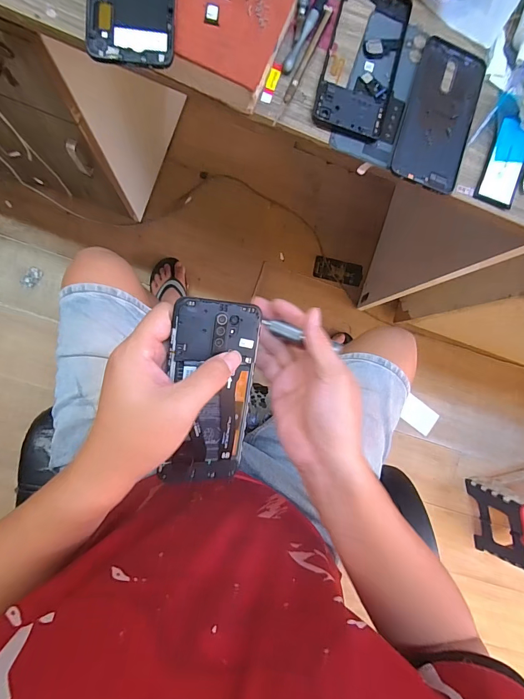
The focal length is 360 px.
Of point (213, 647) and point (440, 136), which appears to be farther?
point (440, 136)

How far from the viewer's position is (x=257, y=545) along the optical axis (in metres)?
0.324

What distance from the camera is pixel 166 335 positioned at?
28.1 centimetres

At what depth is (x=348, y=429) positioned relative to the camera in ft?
1.018

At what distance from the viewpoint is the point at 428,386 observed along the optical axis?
1.180 meters

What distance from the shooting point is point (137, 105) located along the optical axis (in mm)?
805

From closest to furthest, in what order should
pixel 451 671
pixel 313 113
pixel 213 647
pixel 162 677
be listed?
pixel 162 677
pixel 213 647
pixel 451 671
pixel 313 113

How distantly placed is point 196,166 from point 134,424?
3.404 feet

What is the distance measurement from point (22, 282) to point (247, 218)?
2.229 feet

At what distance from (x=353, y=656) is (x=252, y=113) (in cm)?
45.8

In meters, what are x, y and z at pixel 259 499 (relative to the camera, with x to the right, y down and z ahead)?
(-0.003, 0.167, 0.400)

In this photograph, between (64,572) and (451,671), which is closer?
(64,572)

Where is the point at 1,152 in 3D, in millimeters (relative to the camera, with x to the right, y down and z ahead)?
(-549, -415, 758)

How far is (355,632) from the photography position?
0.787 ft

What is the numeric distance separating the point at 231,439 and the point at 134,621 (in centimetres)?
14.3

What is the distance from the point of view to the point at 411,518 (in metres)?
0.529

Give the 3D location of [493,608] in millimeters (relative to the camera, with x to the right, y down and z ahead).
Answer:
(793, 887, 1233)

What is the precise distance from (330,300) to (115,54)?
88.9cm

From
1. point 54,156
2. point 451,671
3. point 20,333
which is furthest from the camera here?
point 20,333

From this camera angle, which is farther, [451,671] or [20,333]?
[20,333]

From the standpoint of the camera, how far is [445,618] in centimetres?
33.7

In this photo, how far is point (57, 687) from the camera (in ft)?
0.570

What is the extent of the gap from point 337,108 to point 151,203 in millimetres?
824
